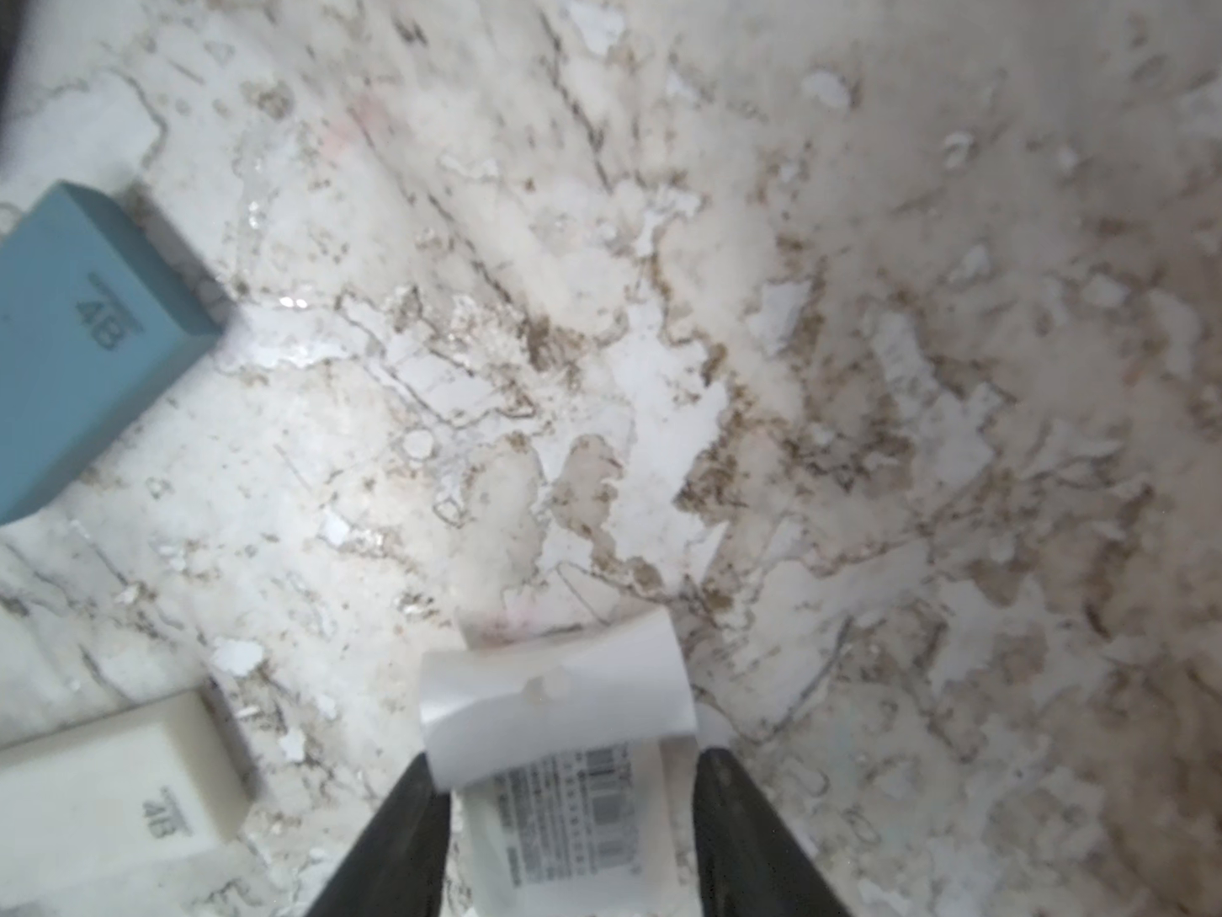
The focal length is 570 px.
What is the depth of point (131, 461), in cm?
9.2
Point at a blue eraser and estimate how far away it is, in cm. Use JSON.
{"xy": [74, 327], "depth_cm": 7.8}
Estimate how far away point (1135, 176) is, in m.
0.08
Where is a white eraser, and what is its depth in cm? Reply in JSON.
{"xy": [119, 793], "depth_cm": 9.4}
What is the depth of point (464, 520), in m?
0.09
